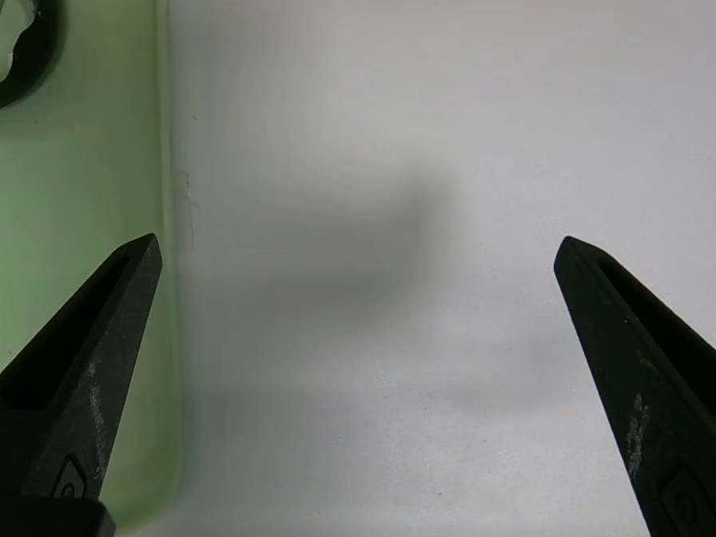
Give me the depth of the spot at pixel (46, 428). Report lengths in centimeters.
Approximately 7.0 cm.
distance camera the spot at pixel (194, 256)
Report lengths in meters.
Depth: 0.201 m.
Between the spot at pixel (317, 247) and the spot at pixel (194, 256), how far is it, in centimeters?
That's roughly 4.9 cm.
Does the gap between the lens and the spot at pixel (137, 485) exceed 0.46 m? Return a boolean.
false
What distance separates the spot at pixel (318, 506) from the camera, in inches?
About 8.0 in.
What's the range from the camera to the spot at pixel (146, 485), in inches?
The camera is 7.9 in from the spot at pixel (146, 485).
